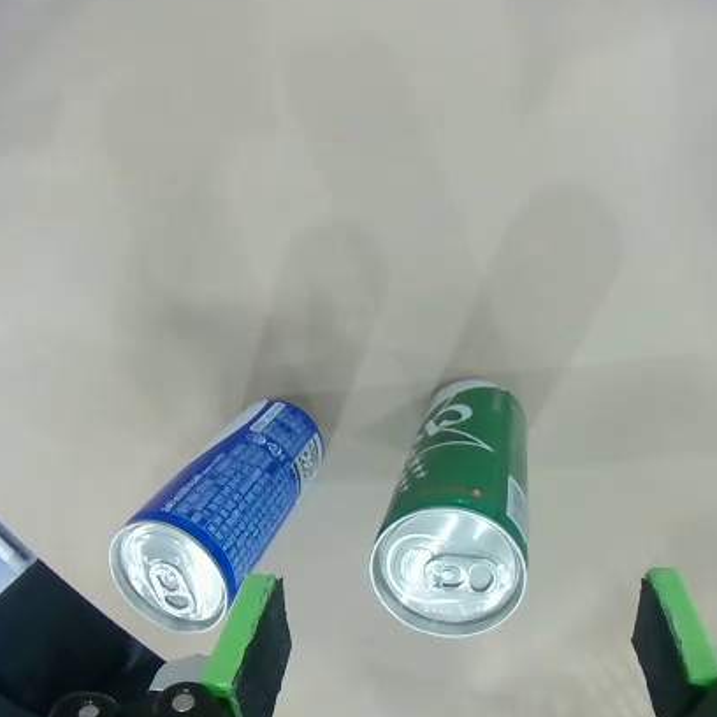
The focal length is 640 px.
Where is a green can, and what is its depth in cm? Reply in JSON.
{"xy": [456, 512], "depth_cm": 19.4}
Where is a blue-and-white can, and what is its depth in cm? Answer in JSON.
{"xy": [217, 512], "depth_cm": 23.4}
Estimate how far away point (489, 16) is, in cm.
25.3
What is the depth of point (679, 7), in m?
0.237
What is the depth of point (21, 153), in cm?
30.8
